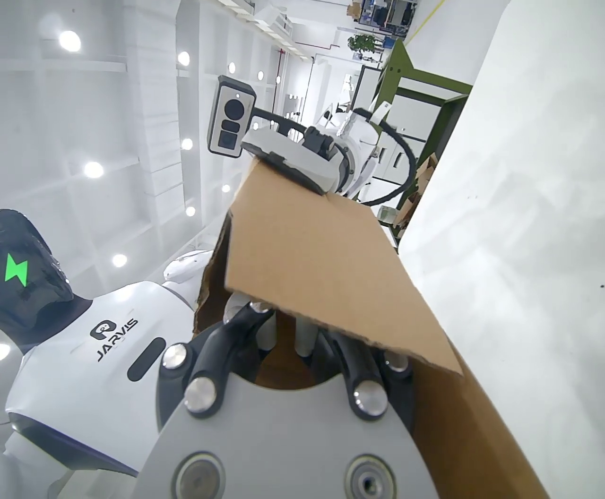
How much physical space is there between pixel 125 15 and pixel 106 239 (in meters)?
3.509

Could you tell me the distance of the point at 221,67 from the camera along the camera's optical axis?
454.0cm

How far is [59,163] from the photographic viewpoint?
9.380 ft

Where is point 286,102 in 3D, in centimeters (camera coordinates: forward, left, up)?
(660.4, 32.2, 413.5)

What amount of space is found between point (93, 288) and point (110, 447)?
4490 millimetres

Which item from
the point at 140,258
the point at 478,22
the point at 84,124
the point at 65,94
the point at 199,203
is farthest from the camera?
the point at 199,203

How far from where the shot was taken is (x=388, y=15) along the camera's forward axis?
348.2 cm

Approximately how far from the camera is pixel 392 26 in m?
3.588

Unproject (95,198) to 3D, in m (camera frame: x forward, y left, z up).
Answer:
(3.322, 3.125, 0.650)

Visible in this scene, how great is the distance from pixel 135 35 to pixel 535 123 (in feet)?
16.208

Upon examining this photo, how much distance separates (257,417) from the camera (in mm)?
53

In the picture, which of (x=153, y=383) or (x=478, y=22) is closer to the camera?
(x=153, y=383)

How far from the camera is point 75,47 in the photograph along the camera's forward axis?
2.664 m

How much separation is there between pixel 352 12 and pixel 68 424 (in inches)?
227.04

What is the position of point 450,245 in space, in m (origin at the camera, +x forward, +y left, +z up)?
(0.399, -0.280, -0.009)

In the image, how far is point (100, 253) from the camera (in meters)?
3.514

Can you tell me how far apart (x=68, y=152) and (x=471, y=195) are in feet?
14.795

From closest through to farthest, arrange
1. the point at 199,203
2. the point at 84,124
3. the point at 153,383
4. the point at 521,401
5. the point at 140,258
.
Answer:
the point at 521,401
the point at 153,383
the point at 84,124
the point at 140,258
the point at 199,203

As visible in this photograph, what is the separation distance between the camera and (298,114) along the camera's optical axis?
651.8cm

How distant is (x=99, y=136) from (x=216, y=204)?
2813mm

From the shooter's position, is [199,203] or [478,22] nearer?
[478,22]

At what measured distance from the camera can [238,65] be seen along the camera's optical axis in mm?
4944

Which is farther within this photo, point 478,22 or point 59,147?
point 59,147
